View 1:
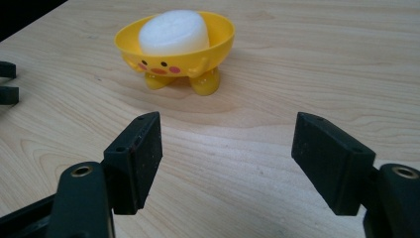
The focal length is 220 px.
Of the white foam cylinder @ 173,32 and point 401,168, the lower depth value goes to point 401,168.
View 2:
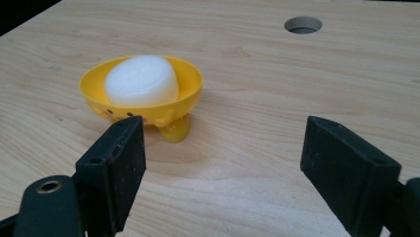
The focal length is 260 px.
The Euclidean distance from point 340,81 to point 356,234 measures 23.5cm.
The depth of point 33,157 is 26.6cm.
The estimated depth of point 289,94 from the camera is 27.4cm.
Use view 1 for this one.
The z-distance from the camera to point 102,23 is 38.9cm.
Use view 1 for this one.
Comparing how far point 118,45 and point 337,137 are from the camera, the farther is point 118,45.
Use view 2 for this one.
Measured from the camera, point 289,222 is 18.6cm away.
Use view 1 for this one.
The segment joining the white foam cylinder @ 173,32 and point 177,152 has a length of 10.4cm.
